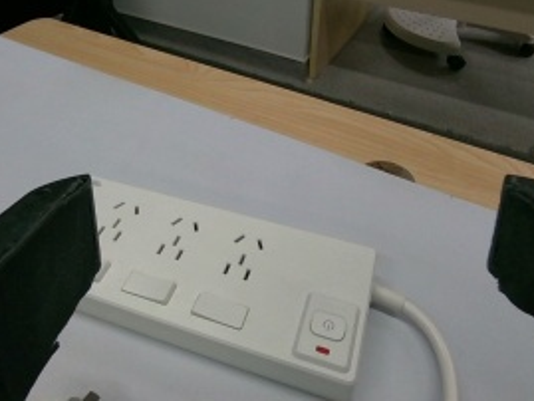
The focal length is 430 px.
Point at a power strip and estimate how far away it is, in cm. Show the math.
Location: (231, 282)
Edges: (205, 354), (241, 215)
Apparent size = √((241 − 205)² + (354 − 215)²) = 144 px
Physical size ≈ 8.6 cm
Distance from the camera = focal length × physical size ÷ apparent size = 430 × 8.6 ÷ 144 = 25.7 cm
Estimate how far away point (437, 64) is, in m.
1.69
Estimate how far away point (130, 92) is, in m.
0.44
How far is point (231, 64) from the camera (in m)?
1.61
